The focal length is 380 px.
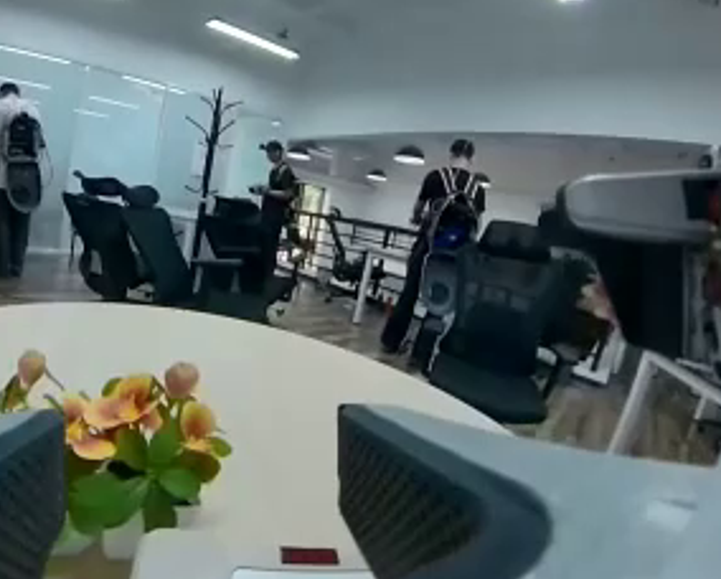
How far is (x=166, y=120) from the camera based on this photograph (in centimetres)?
408.8

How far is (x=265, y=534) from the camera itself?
1.154ft

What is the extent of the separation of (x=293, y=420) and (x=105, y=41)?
481.3cm

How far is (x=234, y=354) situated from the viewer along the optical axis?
2.394 ft

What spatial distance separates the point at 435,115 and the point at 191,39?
3.255 m

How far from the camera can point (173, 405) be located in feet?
0.810

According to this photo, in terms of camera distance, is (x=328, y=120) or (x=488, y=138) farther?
(x=328, y=120)

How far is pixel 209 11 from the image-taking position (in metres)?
4.046

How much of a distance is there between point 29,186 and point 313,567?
11.047ft

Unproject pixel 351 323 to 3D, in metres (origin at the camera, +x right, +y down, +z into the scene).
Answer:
(-0.083, 0.346, 4.005)

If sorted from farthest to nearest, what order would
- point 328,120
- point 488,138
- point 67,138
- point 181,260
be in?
point 328,120 > point 488,138 > point 67,138 > point 181,260

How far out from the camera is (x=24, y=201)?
7.197 feet

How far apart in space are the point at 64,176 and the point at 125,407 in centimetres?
451.6

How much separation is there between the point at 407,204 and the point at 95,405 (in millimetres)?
5750

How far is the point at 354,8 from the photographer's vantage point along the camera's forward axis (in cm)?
430.4

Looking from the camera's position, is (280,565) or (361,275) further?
(361,275)

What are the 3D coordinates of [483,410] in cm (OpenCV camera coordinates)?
(48.3, 46.0, 155.4)

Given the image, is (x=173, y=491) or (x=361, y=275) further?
(x=361, y=275)

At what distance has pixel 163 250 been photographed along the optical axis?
182.1cm

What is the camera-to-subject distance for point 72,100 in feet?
10.063

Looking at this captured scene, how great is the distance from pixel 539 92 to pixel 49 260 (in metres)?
5.513

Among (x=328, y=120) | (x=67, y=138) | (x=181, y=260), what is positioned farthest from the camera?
(x=328, y=120)

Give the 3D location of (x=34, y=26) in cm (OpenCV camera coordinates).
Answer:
(-325.5, -282.7, 244.5)
